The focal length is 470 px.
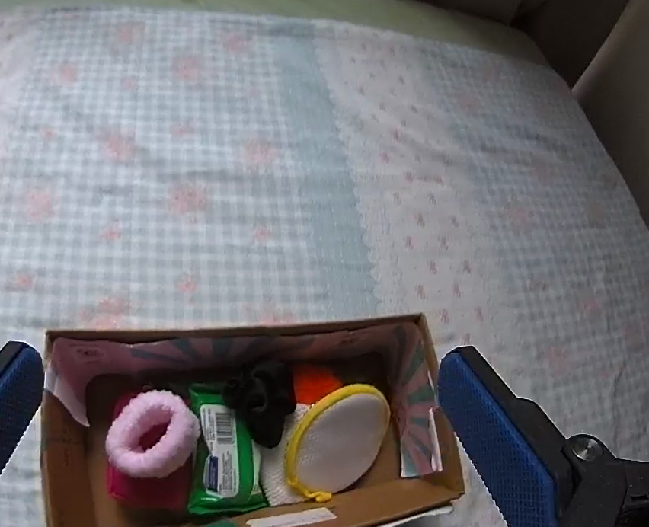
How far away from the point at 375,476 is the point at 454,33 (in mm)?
752

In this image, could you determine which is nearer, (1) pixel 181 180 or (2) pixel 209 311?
(2) pixel 209 311

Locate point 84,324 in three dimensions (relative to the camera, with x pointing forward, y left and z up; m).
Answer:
(0.418, 0.234, -0.065)

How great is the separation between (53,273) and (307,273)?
0.890 feet

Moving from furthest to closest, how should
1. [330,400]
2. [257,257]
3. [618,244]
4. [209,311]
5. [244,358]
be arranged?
[618,244] → [257,257] → [209,311] → [244,358] → [330,400]

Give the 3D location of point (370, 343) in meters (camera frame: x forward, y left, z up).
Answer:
(0.449, -0.046, -0.077)

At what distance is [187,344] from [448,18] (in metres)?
0.788

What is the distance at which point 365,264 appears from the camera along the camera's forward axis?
1.751ft

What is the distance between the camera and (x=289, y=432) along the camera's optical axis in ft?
1.256

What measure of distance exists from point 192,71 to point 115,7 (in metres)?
0.189

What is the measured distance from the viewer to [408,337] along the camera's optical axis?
1.406ft

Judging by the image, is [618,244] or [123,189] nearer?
[123,189]

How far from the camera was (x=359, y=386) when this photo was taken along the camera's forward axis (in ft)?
1.305

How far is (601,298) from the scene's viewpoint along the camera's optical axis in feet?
1.976

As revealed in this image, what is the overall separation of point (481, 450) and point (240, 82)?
592 millimetres

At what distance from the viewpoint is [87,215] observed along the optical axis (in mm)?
464

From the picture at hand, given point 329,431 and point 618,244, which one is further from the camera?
point 618,244

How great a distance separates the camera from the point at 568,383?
531mm

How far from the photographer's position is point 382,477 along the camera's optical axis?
43.2 centimetres

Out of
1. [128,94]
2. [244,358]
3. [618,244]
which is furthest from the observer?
[618,244]

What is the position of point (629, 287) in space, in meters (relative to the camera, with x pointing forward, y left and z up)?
(0.626, -0.485, -0.050)

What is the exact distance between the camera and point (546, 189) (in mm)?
661

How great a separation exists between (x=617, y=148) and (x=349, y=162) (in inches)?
28.50
